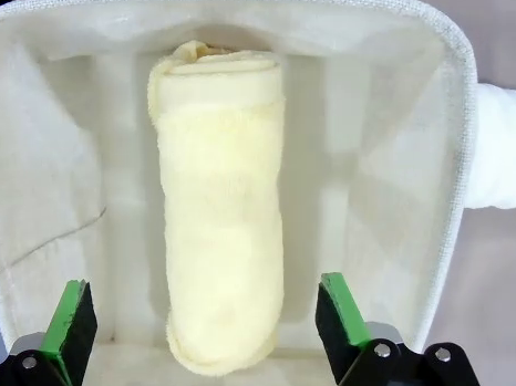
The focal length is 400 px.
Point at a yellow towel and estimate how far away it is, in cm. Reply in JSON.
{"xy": [216, 100], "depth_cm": 20.4}
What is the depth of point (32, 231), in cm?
21.2
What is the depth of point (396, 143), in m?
0.196
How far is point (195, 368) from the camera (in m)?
0.260
